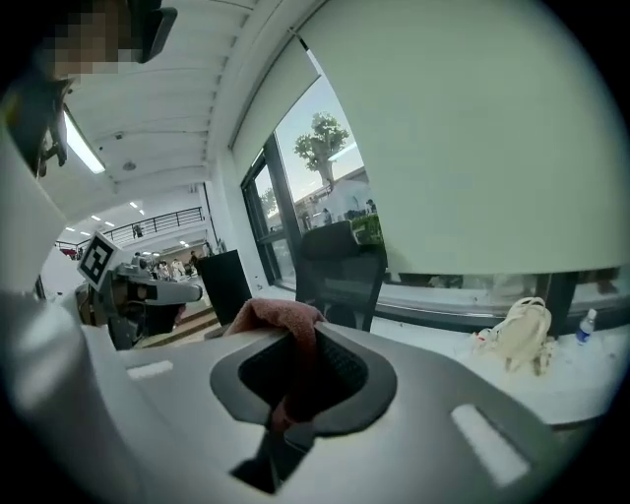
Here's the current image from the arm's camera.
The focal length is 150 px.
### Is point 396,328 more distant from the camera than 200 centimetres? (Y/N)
N

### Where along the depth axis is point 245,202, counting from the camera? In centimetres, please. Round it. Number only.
202

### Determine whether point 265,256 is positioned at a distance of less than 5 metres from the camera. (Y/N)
Y

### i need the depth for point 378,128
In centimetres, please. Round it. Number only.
50

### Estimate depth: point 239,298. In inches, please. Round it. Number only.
55

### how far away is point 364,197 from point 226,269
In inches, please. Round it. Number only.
53

